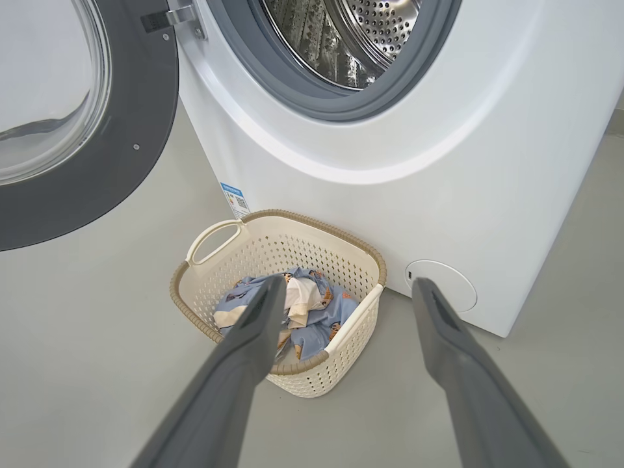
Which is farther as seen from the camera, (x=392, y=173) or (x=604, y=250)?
(x=604, y=250)

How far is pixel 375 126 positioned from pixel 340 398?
35.2cm

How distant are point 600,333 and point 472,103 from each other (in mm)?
401

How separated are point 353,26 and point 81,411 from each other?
0.72m

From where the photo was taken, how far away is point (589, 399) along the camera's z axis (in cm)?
36.6

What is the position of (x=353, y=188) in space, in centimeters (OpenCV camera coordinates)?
(5.6, -5.9, 42.2)

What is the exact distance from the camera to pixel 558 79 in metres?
0.21

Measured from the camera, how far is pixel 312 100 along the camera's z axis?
0.39 metres

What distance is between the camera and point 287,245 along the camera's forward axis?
1.892ft

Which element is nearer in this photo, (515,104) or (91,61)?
(515,104)

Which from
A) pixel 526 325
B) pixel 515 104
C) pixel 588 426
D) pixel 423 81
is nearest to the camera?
pixel 515 104

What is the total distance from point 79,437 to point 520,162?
63.8cm

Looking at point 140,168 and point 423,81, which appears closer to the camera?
point 423,81

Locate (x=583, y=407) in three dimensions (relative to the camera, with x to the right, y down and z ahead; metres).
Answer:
(0.332, 0.214, 0.363)

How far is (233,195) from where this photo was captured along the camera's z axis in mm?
657

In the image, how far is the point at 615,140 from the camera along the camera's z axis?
0.75 meters

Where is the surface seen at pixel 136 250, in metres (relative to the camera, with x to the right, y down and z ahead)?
(-0.392, 0.037, 0.757)

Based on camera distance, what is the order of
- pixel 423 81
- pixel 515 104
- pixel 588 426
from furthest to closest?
pixel 588 426 > pixel 423 81 > pixel 515 104

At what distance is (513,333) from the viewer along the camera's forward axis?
1.466 feet

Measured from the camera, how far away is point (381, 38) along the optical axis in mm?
512

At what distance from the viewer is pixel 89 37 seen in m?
0.37

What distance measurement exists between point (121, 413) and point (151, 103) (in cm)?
43.3

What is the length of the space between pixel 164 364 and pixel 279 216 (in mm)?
295
